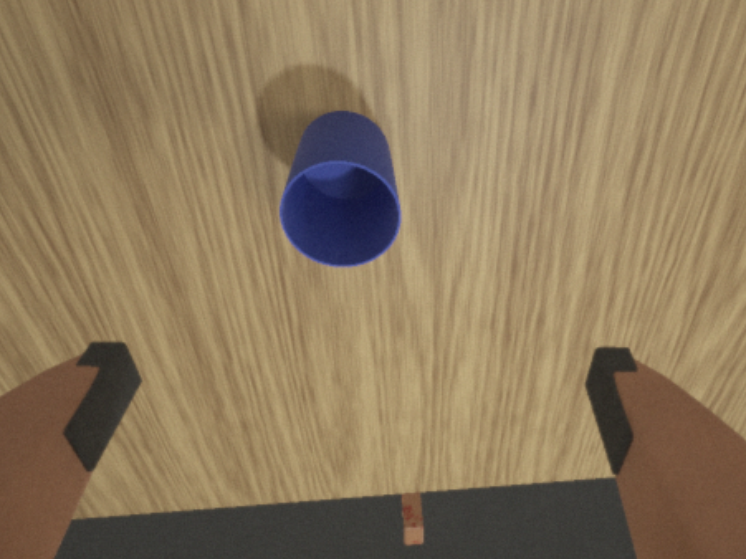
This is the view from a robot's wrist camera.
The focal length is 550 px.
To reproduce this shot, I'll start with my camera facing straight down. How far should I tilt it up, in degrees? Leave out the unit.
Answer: 36
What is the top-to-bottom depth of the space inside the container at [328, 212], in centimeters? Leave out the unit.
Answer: 6
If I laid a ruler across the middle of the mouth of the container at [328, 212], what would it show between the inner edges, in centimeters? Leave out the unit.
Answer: 5
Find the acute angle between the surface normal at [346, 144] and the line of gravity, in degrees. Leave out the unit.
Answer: 88
